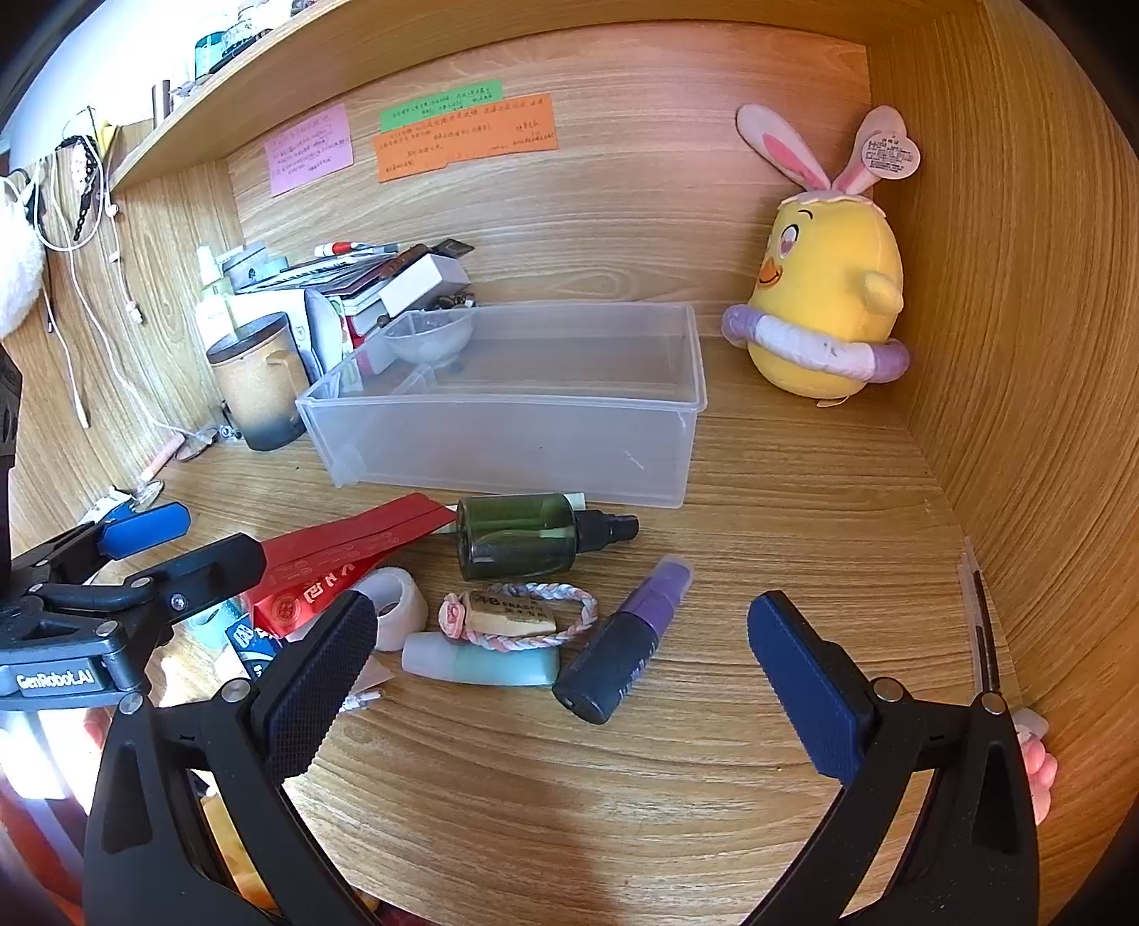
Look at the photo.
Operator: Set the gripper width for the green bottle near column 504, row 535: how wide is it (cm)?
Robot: about 3.8 centimetres
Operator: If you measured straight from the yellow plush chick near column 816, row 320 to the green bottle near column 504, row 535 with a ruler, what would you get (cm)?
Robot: about 25.2 centimetres
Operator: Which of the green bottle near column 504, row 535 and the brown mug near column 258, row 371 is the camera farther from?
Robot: the brown mug
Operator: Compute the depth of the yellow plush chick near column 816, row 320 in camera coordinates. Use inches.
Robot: about 10.1 inches
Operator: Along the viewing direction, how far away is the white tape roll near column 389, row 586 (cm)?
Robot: about 20.5 centimetres
